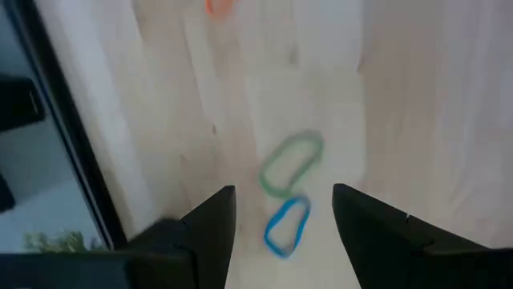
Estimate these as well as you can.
> how far to the black strip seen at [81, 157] from the fingertips
Measure in cm. Tell me briefly.
It measures 28.7 centimeters.
